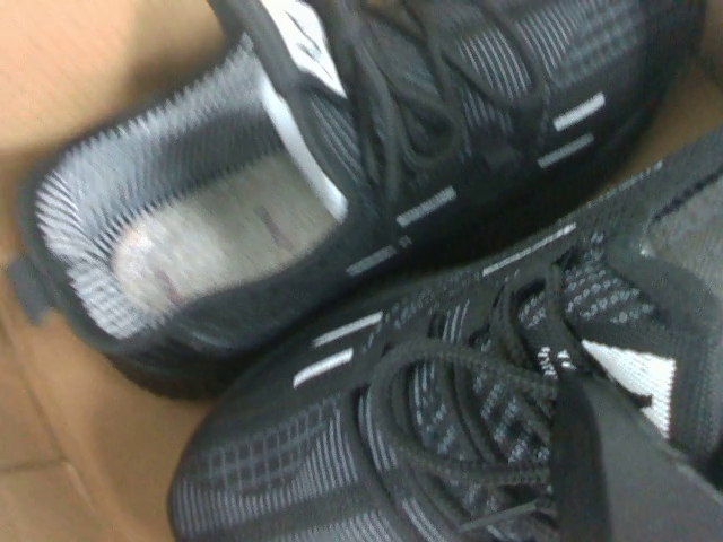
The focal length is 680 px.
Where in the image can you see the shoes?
(452, 374)

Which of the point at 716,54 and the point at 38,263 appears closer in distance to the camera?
the point at 38,263

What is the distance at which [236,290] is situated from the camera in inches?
8.43

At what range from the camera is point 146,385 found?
0.268 metres

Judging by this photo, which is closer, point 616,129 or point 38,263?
point 38,263

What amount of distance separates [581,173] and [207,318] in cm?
15.7

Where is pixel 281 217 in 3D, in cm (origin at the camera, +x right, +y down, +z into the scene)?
(-3.2, -2.9, 28.9)

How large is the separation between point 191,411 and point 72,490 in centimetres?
5.3

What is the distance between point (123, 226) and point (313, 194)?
7.7 centimetres

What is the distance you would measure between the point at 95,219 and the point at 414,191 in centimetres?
11.5

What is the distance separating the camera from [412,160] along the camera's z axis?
218 millimetres

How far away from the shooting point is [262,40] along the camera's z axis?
18.2 cm

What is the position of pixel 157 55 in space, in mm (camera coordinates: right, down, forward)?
(-71, -82, 244)

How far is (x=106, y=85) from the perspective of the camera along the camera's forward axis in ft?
0.798

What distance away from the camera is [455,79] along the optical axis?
9.09 inches

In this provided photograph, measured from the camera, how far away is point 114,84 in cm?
24.5

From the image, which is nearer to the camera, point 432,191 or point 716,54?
point 432,191

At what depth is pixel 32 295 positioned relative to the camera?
0.668 feet
